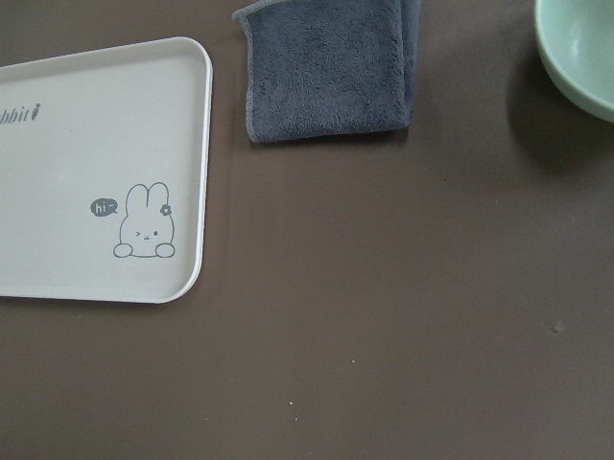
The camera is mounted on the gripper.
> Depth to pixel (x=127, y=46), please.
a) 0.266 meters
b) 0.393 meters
b)
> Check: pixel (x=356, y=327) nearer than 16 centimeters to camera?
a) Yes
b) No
b)
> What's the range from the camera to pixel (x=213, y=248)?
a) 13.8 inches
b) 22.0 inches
a)
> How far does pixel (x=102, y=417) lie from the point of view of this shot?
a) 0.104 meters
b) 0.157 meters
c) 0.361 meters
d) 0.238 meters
c)
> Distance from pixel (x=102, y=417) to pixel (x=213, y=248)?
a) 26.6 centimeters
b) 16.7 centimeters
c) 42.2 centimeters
b)
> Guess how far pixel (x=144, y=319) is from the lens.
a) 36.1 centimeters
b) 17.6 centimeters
a)
